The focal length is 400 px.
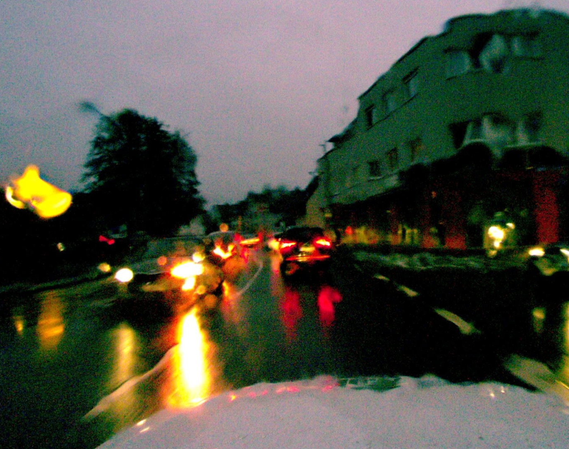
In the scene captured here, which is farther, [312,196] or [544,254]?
[312,196]

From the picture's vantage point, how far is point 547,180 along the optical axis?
15670 mm

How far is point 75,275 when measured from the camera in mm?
18739

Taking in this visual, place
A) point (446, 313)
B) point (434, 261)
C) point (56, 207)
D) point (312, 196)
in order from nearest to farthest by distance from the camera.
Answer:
point (446, 313) < point (434, 261) < point (56, 207) < point (312, 196)

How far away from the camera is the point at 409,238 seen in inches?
873

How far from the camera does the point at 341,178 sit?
33960 millimetres

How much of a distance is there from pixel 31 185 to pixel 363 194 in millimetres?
26801

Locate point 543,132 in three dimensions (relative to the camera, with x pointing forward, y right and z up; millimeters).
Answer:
(15800, 11267, 3970)

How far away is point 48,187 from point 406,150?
1184 inches

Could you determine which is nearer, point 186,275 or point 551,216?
point 186,275

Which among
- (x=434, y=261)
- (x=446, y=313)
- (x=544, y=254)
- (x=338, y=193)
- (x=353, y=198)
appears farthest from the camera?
(x=338, y=193)

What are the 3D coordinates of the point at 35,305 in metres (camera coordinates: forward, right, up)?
(19.00, -9.93, -3.31)

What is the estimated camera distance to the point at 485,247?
54.8 feet

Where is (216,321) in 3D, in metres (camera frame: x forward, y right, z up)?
(7.03, -1.05, -1.60)

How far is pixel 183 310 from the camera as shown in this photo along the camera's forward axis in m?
8.72

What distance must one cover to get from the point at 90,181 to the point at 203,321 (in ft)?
150

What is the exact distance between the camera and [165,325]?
357 inches

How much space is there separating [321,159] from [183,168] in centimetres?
2202

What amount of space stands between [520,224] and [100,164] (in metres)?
43.7

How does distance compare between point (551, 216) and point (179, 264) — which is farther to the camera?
point (551, 216)

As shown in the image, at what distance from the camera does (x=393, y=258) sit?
15519 millimetres

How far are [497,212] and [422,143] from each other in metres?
5.13

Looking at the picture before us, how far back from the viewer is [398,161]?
73.0 feet
